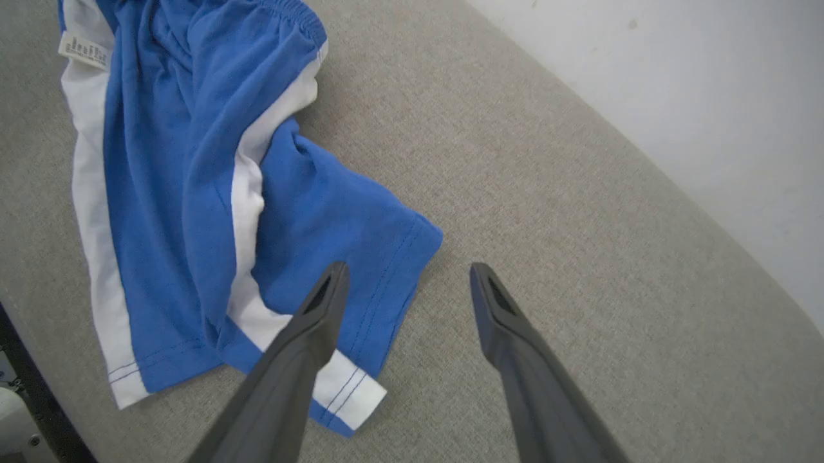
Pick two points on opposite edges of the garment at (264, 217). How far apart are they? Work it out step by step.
Real size ≈ 20.6 cm
Endpoints: (78, 217), (423, 217)
Size in pixels = 423 − 78 = 345 px
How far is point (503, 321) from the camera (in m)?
0.084
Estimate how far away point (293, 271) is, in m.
0.176
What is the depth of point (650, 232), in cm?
27.8
